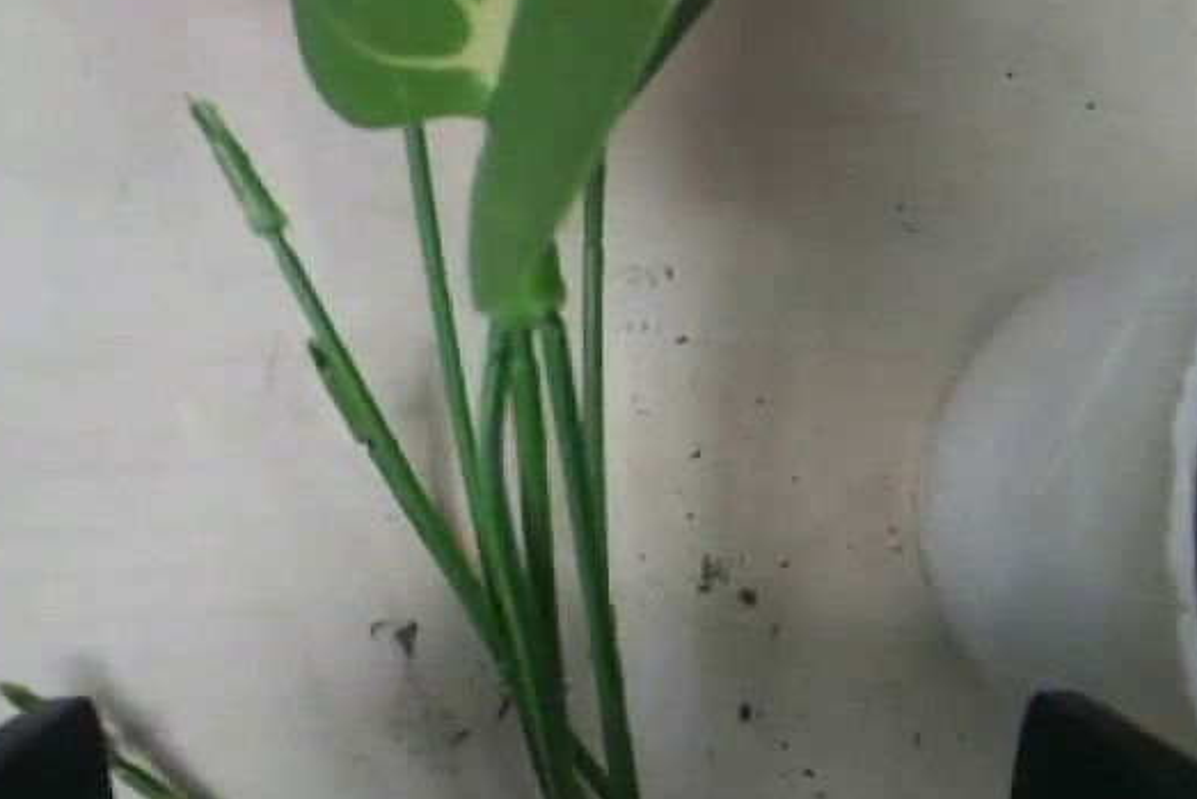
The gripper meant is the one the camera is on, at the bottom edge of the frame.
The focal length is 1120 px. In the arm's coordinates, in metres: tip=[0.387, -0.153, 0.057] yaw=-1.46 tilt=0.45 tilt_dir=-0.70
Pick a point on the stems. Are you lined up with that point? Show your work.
Stems: pixel (543, 557)
Going straight down, the gripper lands at: (430, 659)
Gap right in the image: about 0.016 m
Gap up in the image: about 0.016 m
Image right, in the arm's axes = (cos(yaw), sin(yaw)) = (cos(-1.46), sin(-1.46)) = (0.111, -0.994)
Image up, in the arm's axes = (-sin(yaw), cos(yaw)) = (0.994, 0.111)
Move = gap right * image right + gap up * image up = 0.016 * (0.111, -0.994) + 0.016 * (0.994, 0.111) = (0.018, -0.014) m
Goal = tip + move = (0.387, -0.153) + (0.018, -0.014) = (0.405, -0.167) m
Distance to move = sqrt(0.018^2 + (-0.014)^2) = 0.023 m
Lined up (within 0.02 m)? 0.023 >= 0.02, so no
